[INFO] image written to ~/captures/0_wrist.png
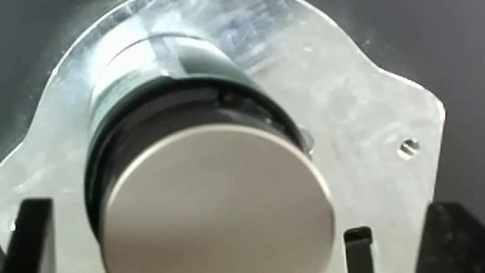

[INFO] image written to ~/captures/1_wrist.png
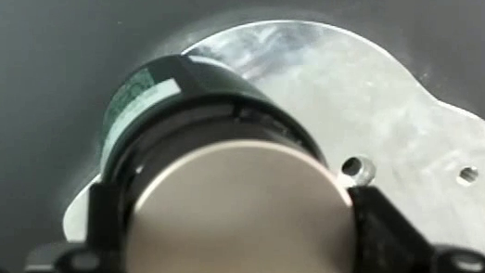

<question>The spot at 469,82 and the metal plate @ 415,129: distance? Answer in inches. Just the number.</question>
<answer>1.5</answer>
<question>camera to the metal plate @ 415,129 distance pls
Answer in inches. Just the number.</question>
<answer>12.0</answer>
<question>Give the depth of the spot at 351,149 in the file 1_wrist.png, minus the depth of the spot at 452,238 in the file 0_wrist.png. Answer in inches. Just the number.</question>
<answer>5.8</answer>
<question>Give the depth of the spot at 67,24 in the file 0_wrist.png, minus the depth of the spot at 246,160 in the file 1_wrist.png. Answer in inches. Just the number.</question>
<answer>4.6</answer>
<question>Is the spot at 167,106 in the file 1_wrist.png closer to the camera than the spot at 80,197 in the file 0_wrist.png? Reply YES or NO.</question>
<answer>YES</answer>
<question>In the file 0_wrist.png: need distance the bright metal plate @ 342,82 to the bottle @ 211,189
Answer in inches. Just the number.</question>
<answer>5.3</answer>
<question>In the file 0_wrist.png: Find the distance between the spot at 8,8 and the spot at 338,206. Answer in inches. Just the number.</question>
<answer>6.2</answer>
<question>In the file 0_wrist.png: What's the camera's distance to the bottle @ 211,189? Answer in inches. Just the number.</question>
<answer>6.1</answer>
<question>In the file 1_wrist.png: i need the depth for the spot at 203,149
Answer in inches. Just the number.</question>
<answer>6.0</answer>
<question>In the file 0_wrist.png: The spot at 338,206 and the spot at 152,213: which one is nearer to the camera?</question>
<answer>spot at 152,213</answer>
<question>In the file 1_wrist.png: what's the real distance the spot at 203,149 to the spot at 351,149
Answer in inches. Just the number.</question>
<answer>6.3</answer>
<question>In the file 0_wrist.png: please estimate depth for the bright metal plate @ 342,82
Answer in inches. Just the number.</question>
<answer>11.0</answer>
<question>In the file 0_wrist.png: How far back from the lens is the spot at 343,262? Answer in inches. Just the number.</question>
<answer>11.9</answer>
